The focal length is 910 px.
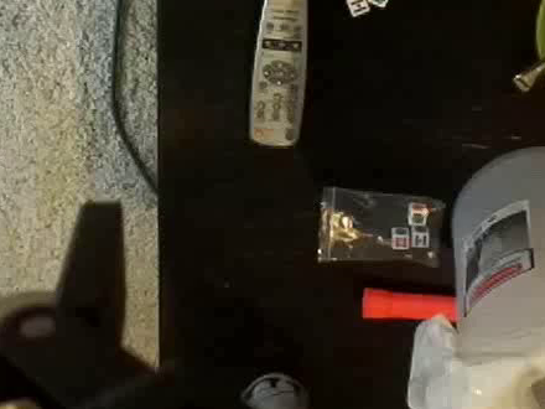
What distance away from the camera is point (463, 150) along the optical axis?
2.839 ft

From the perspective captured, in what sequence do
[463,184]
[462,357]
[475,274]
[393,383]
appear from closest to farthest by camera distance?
[462,357], [475,274], [463,184], [393,383]

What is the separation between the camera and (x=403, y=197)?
35.15 inches

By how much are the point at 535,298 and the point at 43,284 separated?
1.02 meters

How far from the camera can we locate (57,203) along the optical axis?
4.600 ft

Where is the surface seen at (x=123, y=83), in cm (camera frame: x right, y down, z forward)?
(-21.7, -17.5, 129.4)

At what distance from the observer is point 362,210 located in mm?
902

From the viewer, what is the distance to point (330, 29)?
0.81 metres

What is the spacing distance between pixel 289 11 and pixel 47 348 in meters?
0.69

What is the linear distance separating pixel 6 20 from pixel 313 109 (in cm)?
60.1

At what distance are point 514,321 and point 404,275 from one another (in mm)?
309

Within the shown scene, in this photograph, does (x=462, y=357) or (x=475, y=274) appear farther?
(x=475, y=274)

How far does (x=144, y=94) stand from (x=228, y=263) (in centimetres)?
44.3

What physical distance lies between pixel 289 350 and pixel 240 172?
21.9 centimetres

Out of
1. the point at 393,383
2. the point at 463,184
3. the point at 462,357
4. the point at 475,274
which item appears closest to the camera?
the point at 462,357

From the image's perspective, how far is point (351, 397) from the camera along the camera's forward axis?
1022mm

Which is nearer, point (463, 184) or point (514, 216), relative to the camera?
point (514, 216)

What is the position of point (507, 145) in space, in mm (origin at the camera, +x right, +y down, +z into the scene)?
(216, -56, 860)

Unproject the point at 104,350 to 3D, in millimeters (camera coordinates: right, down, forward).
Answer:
(-21, 18, 111)

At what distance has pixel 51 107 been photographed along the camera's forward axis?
1.32 meters

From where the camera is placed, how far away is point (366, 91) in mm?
840

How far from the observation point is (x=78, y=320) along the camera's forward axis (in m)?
0.12
